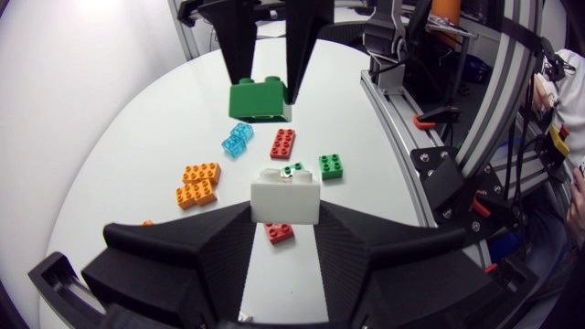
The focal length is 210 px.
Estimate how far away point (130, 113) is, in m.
0.606
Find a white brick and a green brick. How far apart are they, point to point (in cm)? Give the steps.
White brick: at (285, 197), depth ≈ 9.6 cm
Green brick: at (260, 99), depth ≈ 10.8 cm
Gap in the image plane ≈ 5.1 cm
Depth gap = 10.8 − 9.6 = 1.2 cm
Total distance = √(gap in the image plane² + depth gap²) = √(5.1² + 1.2²) = 5.2 cm
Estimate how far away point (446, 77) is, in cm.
126.1
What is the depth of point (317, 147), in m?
0.351
